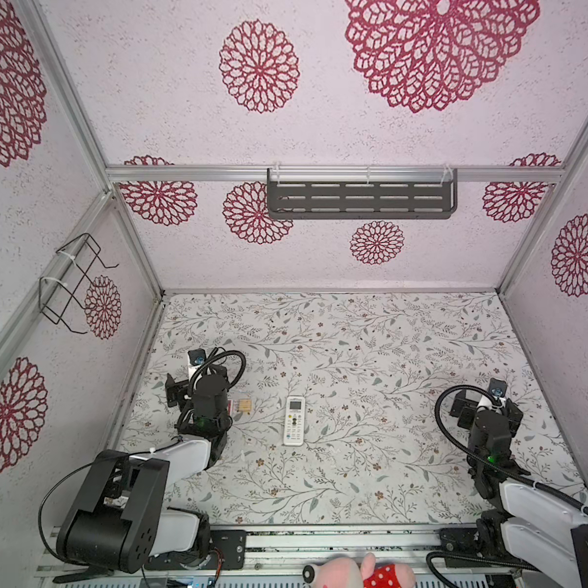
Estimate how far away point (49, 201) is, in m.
0.77
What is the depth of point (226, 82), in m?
0.80
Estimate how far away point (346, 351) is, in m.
1.08
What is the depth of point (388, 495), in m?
0.82
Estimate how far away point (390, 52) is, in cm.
76.4
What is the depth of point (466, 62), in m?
0.78
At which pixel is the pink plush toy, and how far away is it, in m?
(338, 572), 0.668 m
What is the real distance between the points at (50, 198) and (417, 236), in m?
0.95
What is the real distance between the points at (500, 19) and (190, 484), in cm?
117.8
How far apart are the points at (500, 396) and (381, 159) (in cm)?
64.0
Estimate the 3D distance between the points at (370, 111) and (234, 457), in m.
0.88
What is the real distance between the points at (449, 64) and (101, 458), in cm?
97.2
